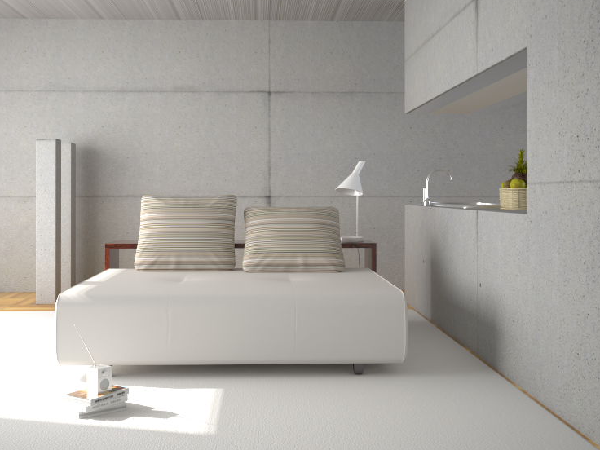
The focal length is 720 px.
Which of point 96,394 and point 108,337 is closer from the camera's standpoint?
point 96,394

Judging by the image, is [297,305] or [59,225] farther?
[59,225]

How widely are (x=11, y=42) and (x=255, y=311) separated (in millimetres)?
5468

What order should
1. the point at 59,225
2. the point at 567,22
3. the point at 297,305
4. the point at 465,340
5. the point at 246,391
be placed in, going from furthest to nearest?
1. the point at 59,225
2. the point at 465,340
3. the point at 297,305
4. the point at 246,391
5. the point at 567,22

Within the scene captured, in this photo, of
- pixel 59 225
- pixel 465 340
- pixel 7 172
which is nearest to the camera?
pixel 465 340

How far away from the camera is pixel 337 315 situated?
4.43m

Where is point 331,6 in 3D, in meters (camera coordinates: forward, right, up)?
(7.68, 0.34, 2.35)

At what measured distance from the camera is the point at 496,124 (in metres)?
8.48

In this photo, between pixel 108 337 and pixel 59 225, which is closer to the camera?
pixel 108 337

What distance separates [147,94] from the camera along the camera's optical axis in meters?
8.24

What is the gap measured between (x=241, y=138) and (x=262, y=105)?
1.51 ft

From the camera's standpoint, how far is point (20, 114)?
817 centimetres

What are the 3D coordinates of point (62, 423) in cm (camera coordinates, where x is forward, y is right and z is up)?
(356, -117, -97)

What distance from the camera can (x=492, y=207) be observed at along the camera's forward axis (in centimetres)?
579

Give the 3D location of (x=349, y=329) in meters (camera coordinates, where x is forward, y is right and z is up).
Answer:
(4.44, 0.30, -0.64)

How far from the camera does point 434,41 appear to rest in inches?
244

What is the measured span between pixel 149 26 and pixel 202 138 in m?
1.44

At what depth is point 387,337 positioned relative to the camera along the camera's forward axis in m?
4.46

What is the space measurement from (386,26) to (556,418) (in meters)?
5.71

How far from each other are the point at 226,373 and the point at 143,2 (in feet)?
14.8

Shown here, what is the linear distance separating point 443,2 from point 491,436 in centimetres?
375

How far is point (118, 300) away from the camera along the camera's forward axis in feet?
14.3

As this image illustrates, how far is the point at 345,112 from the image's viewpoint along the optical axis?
8374 millimetres
